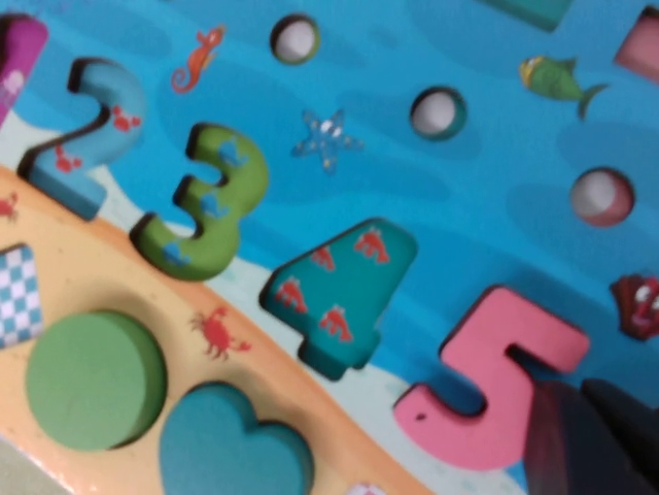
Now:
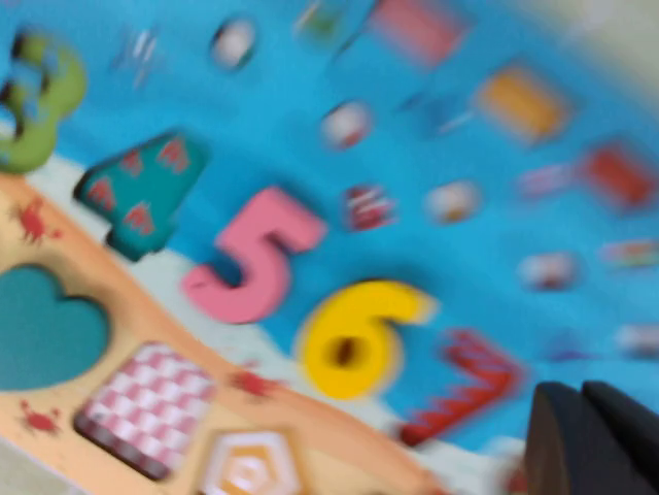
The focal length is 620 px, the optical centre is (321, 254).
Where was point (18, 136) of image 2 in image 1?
[198, 235]
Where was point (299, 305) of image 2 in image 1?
hidden
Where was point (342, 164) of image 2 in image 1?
[606, 245]
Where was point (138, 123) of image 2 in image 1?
[329, 211]
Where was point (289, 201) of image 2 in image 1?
[533, 302]
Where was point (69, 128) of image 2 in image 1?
[252, 224]
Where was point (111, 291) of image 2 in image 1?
[308, 416]
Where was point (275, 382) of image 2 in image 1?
out of view
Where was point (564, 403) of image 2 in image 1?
on the gripper
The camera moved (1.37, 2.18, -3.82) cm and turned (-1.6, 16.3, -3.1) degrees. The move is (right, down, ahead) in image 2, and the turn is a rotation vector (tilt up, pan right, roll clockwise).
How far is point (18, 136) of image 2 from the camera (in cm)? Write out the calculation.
In image 1: (198, 235)
Lens distortion: small
Corrected for the turn = (198, 235) rotated by (1.6, -16.3, 3.1) degrees = (0, 202)
Parallax in y = 202 - 136 = 66 px
Pixels from centre = 202 - 254 = -52 px
Depth = (focal length * move down - pixels from centre * move ahead) / parallax = (620 * 2.18 - (-52) * (-3.82)) / 66 = (1351.6 - 198.64) / 66 = 1152.96 / 66 = 17.5 cm
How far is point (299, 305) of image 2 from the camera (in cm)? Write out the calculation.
In image 1: hidden, so can't triangulate
Depth by eye: about 18.0 cm
